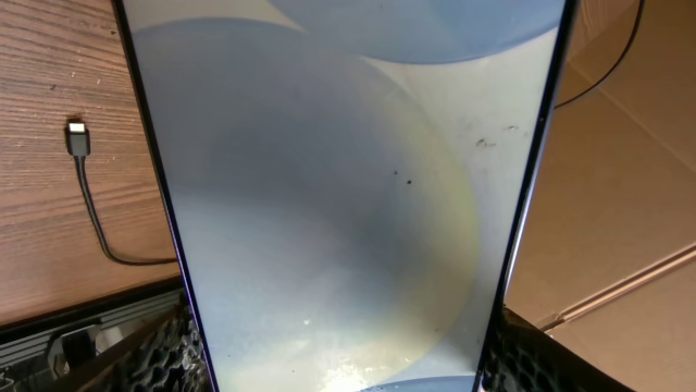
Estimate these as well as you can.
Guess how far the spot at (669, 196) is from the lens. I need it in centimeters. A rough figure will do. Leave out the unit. 70
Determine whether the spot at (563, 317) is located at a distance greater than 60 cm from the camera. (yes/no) yes
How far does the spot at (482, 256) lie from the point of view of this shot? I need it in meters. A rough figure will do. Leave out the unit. 0.08
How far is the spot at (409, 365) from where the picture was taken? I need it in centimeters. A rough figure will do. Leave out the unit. 9
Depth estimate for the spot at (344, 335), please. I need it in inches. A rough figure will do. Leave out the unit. 4
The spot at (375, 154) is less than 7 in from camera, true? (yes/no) yes
